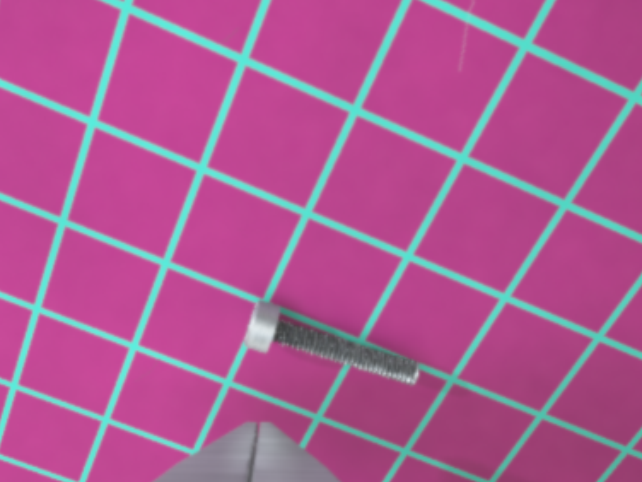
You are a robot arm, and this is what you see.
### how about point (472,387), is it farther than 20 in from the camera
No

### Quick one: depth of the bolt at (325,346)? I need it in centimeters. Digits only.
18.1

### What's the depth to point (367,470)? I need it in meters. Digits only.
0.213

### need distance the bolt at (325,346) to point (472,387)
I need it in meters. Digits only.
0.055

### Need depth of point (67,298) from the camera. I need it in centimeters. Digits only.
18.7

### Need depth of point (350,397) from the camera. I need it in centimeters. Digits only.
20.0

